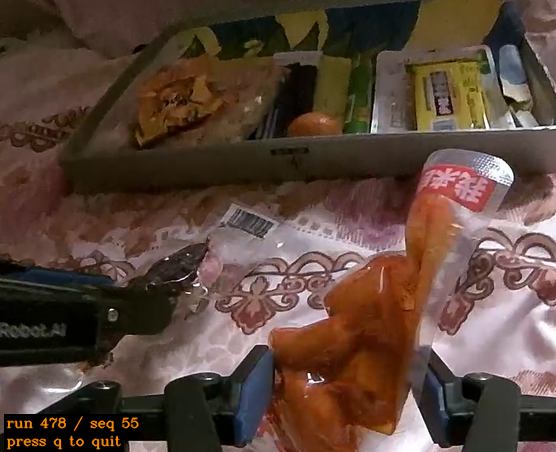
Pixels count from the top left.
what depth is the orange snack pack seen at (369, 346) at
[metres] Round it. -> 0.13
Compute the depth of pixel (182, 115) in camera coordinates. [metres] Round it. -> 0.32
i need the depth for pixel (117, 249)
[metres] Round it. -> 0.29
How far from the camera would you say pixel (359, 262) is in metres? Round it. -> 0.24
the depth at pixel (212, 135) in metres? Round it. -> 0.30
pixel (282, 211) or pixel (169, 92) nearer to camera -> pixel (282, 211)
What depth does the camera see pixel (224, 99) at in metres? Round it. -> 0.33
